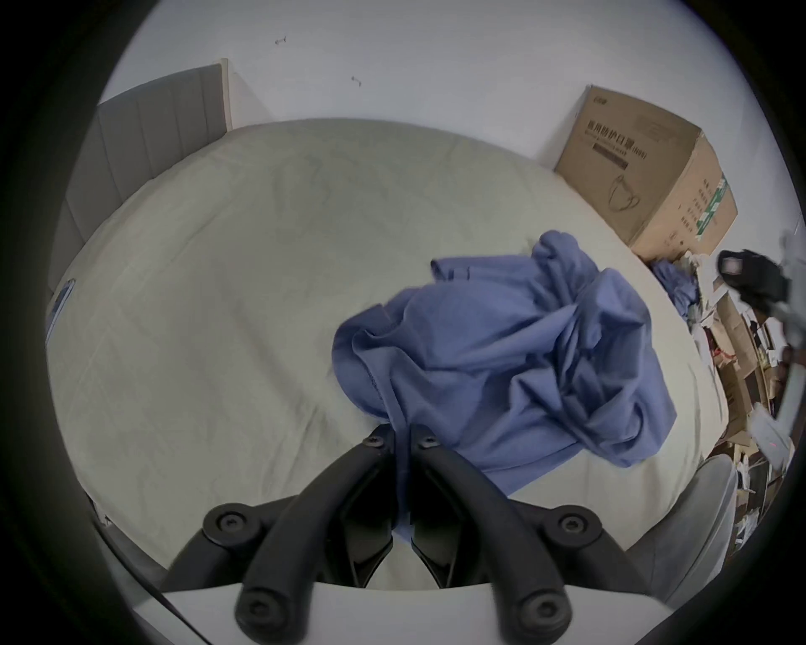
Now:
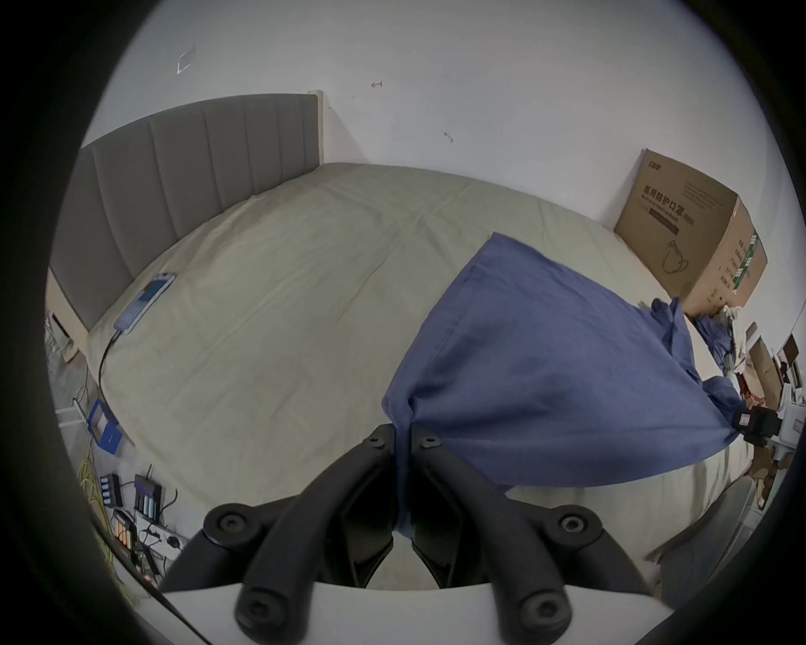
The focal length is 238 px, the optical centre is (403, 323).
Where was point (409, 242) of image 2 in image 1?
[252, 192]
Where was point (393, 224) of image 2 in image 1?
[249, 177]
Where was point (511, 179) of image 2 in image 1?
[430, 118]
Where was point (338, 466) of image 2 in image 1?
on the gripper
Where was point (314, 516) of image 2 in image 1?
on the gripper
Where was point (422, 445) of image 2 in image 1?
on the gripper
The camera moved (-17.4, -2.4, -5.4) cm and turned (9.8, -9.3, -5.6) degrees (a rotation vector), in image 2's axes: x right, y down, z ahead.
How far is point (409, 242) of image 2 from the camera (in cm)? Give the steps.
Match in image 1: (252, 192)
Lens distortion: too large to triangulate
Depth by eye ~ 39.9 cm
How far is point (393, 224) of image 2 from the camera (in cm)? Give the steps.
Match in image 1: (249, 177)
Lens distortion: too large to triangulate
Depth by eye ~ 44.8 cm
